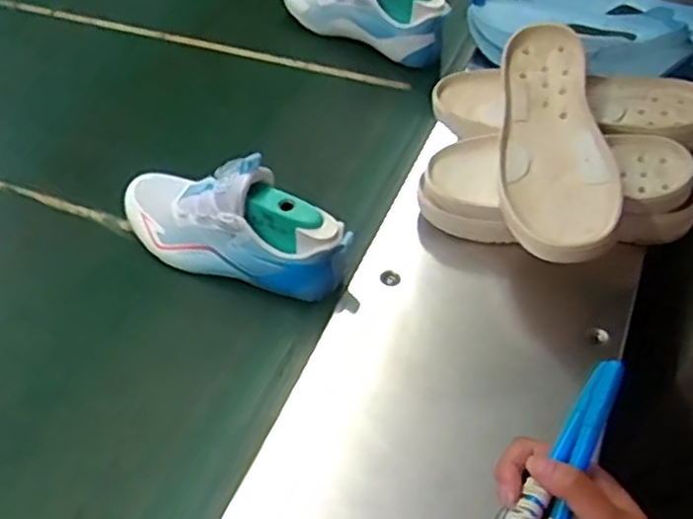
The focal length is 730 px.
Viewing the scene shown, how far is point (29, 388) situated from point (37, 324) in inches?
2.69

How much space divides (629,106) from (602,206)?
155 millimetres

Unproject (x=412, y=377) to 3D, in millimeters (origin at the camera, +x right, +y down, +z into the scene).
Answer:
(52, 93, 571)

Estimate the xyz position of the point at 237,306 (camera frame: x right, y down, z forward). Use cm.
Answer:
(-10.1, 4.3, 67.1)

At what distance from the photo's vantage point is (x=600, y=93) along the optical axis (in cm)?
69.7

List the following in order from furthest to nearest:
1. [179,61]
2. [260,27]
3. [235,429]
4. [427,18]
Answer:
[260,27] → [179,61] → [427,18] → [235,429]

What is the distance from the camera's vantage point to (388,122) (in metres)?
0.865

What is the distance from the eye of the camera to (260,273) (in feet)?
2.165

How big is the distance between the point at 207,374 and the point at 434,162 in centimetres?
27.6

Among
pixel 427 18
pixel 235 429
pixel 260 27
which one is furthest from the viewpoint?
pixel 260 27

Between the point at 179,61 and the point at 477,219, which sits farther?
the point at 179,61

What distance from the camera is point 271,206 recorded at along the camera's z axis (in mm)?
627

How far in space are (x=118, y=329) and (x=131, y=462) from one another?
140mm

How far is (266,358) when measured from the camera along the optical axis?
0.634 meters

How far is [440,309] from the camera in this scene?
0.645 metres

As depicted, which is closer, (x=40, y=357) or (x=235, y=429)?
(x=235, y=429)

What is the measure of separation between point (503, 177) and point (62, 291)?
430 mm

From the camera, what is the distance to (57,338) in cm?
67.5

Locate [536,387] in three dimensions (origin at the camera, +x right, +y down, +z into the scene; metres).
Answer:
(0.155, 0.104, 0.594)

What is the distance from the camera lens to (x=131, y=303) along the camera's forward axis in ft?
2.265

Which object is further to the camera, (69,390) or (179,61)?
(179,61)

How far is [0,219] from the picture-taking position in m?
0.765

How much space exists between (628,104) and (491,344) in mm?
269
